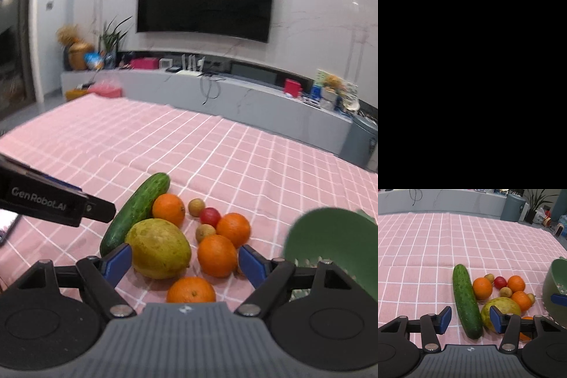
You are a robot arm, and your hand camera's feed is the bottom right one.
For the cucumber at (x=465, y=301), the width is 4 cm.
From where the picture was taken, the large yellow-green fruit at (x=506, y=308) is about 19 cm away.
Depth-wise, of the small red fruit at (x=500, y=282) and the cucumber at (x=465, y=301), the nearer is the cucumber.
